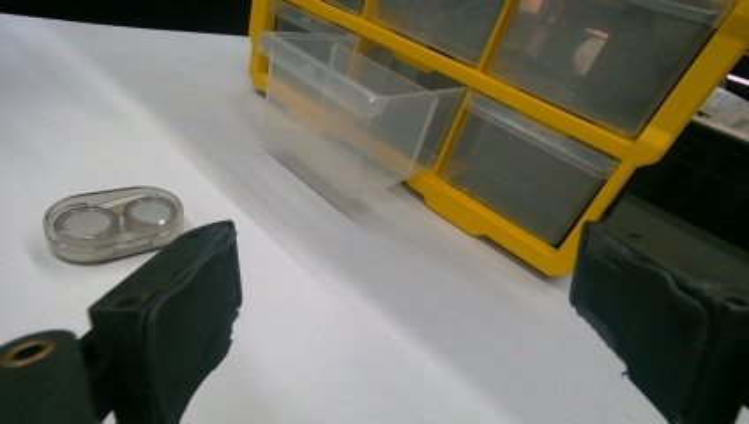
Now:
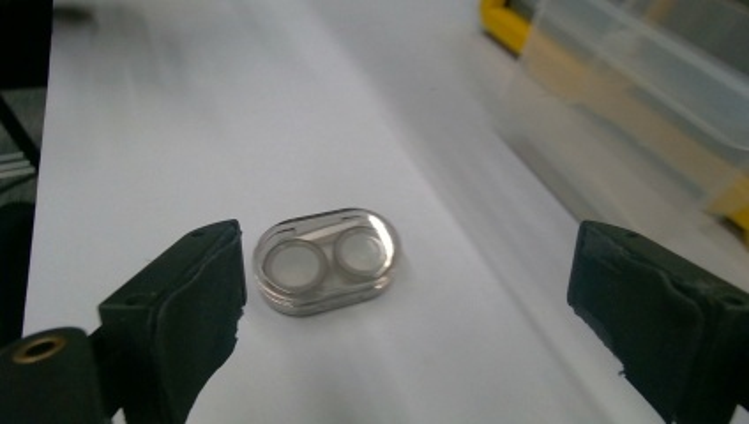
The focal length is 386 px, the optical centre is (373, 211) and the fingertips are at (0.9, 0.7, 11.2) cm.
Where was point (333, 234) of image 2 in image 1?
[123, 203]
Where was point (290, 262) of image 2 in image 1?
[82, 221]
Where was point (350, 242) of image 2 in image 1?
[139, 208]
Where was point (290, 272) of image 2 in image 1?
[82, 228]
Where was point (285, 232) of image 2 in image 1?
[77, 202]
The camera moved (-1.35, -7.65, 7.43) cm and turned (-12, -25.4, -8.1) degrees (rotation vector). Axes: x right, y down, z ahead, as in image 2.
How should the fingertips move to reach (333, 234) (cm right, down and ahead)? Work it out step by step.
Same point in image 1: (123, 203)
Lens distortion: small
With the camera's turn undone = (123, 203) rotated by (12, 25.4, 8.1) degrees = (326, 107)
Parallax in y = 107 − 234 = -127 px
Pixels from centre = 107 − 211 = -104 px
Depth = (focal length × move down − pixels from centre × move ahead) / parallax = (386 × (-7.65) − (-104) × 7.43) / (-127) = (-2952.9 − (-772.72)) / (-127) = -2180.18 / (-127) = 17.2 cm
Right of the camera = (x − centre x) × depth / focal length = (333 − 373) × 17.2 / 386 = -1.8 cm
Down from the camera = (y − centre y) × depth / focal length = (234 − 211) × 17.2 / 386 = 1.0 cm
Offset = (right, down, depth) − fingertips = (-1.8, 1.0, 17.2) − (0.9, 0.7, 11.2) = (-2.7, 0.3, 6.0) cm
If I closed now, would that point be between the fingertips? no
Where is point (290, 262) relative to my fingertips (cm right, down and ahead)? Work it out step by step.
Same point in image 1: (82, 221)
Lens distortion: small
With the camera's turn undone = (82, 221) rotated by (12, 25.4, 8.1) degrees = (296, 120)
Parallax in y = 120 − 262 = -142 px
Pixels from centre = 120 − 211 = -91 px
Depth = (focal length × move down − pixels from centre × move ahead) / parallax = (386 × (-7.65) − (-91) × 7.43) / (-142) = (-2952.9 − (-676.13)) / (-142) = -2276.77 / (-142) = 16.0 cm
Right of the camera = (x − centre x) × depth / focal length = (290 − 373) × 16.0 / 386 = -3.4 cm
Down from the camera = (y − centre y) × depth / focal length = (262 − 211) × 16.0 / 386 = 2.1 cm
Offset = (right, down, depth) − fingertips = (-3.4, 2.1, 16.0) − (0.9, 0.7, 11.2) = (-4.3, 1.4, 4.8) cm
If I closed now, would that point be between the fingertips? no
